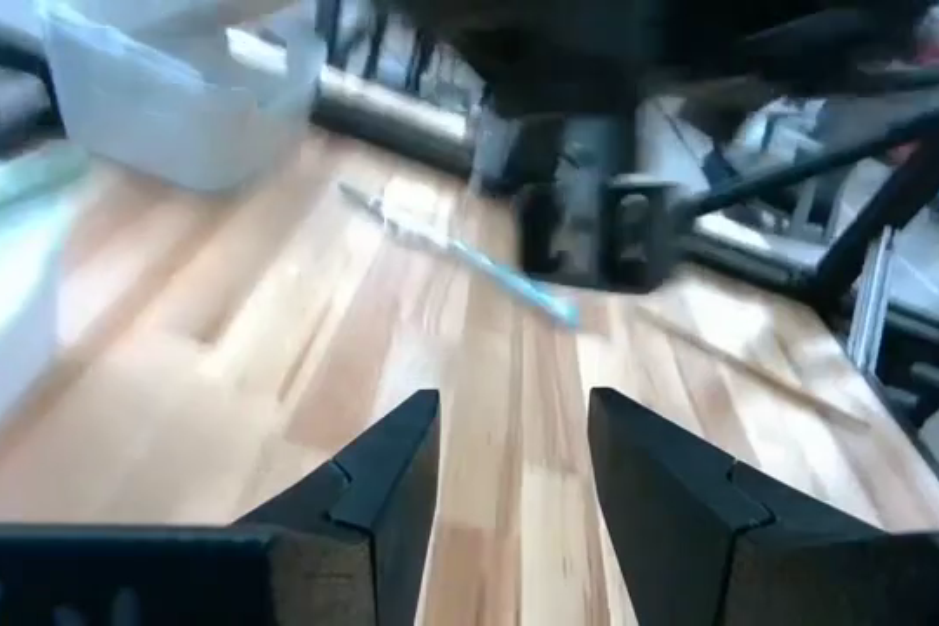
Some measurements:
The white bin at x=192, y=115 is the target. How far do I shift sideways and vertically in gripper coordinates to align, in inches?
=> 7.8 inches to the left, 2.2 inches up
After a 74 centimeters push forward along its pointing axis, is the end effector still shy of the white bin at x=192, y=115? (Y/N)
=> N
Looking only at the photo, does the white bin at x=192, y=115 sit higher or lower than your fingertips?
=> higher
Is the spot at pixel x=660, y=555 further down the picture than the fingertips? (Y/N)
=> Y
